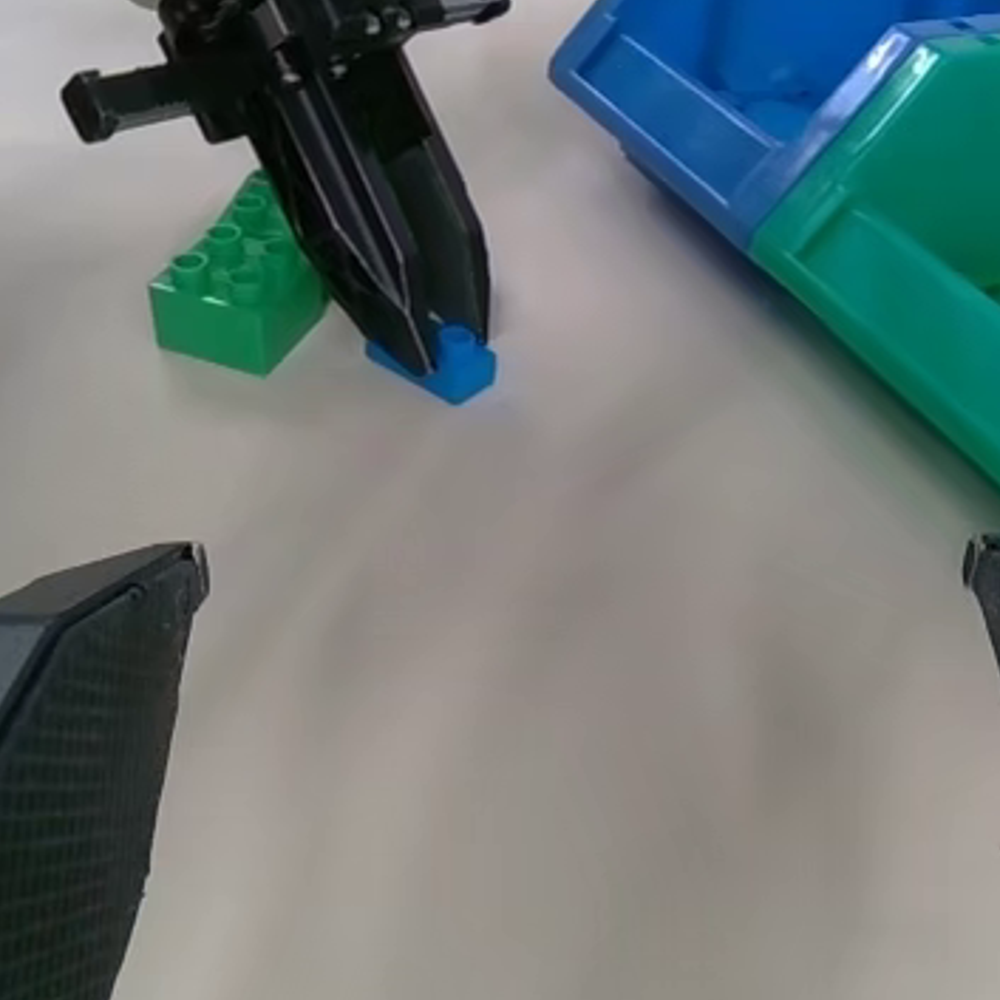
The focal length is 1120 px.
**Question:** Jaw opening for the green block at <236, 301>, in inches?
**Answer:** 1.5 inches

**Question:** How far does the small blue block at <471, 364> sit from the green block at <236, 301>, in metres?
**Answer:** 0.057 metres

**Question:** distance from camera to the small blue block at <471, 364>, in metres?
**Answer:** 0.267 metres

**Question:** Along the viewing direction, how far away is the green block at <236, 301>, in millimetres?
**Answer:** 260 millimetres

